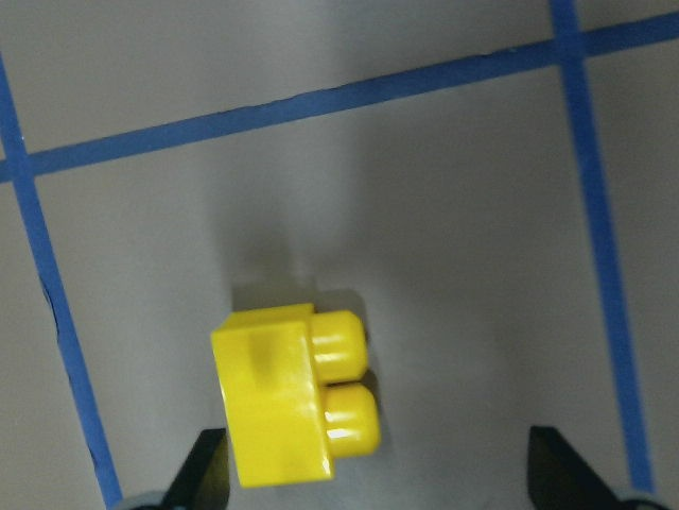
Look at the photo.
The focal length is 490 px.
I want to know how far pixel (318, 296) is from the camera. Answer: Around 21.2 centimeters.
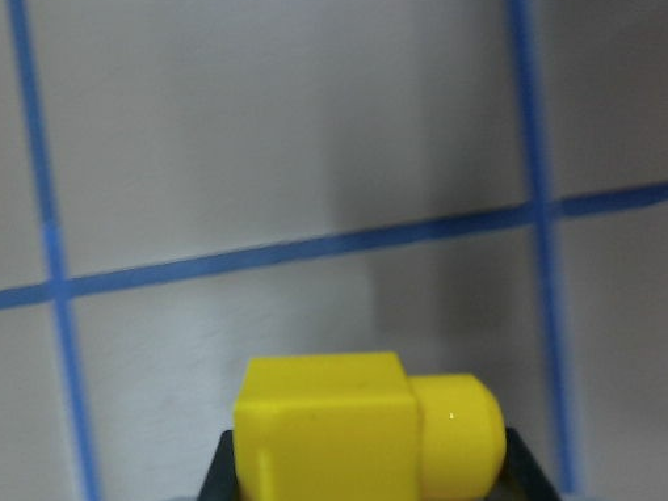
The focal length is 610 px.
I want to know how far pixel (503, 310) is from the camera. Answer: Around 28.5 centimeters.
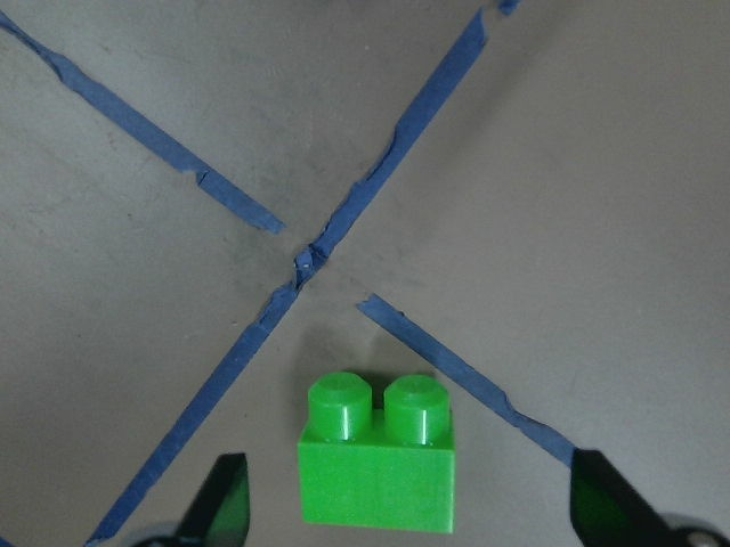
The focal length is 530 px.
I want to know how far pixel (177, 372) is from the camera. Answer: Around 24.4 centimeters.
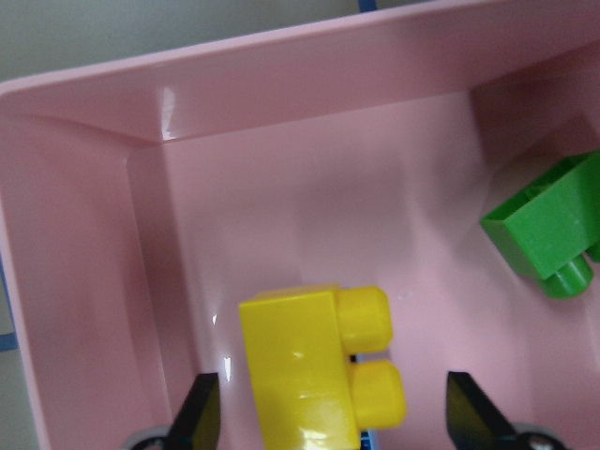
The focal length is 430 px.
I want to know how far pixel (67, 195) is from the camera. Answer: Around 19.6 centimeters.
